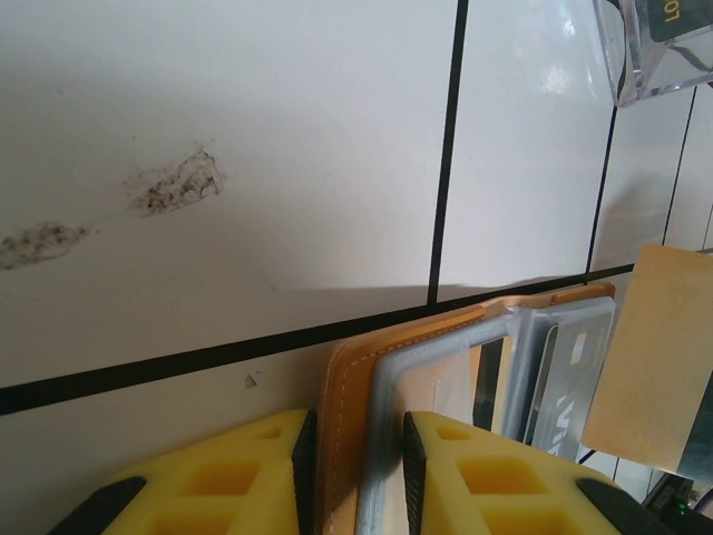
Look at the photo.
Q: To keep clear of the thin dark credit card near 680,21, should the operator jog the gripper to the left or right, as seen in the camera image?
A: left
Q: From the camera's view, which way should the gripper move to get away from the grey credit card near 575,348: left or right?
A: left
